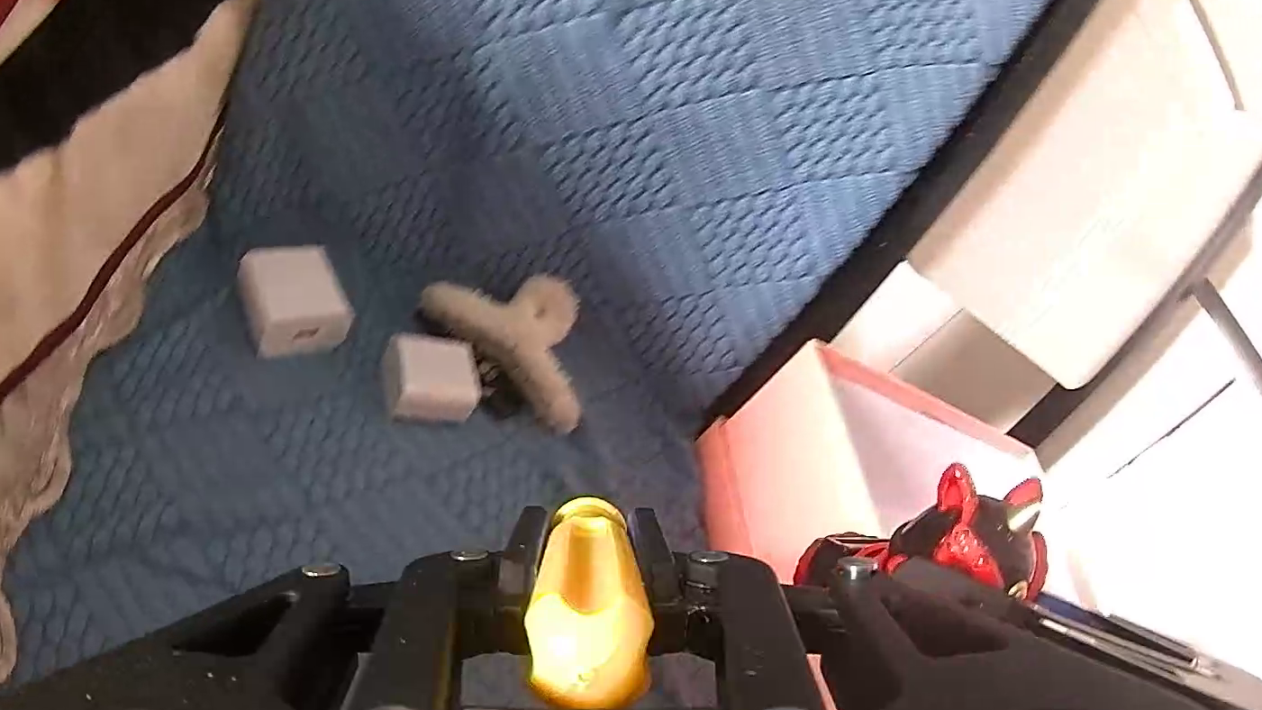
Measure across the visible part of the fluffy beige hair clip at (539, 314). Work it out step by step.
Actual size ≈ 5.7 cm
Edge pixels: (495, 363), (568, 284)
Size in the image = sqrt((568 - 495)^2 + (363 - 284)^2) = 108 px
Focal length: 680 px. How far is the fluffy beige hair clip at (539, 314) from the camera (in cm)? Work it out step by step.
Depth = focal length * actual size / size in the image = 680 * 5.7 / 108 = 35.9 cm
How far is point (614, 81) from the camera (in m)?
0.293
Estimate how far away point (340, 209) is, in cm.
32.1
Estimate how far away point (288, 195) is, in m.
0.317
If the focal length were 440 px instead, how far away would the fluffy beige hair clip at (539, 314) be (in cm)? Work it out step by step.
Depth = focal length * actual size / size in the image = 440 * 5.7 / 108 = 23.2 cm
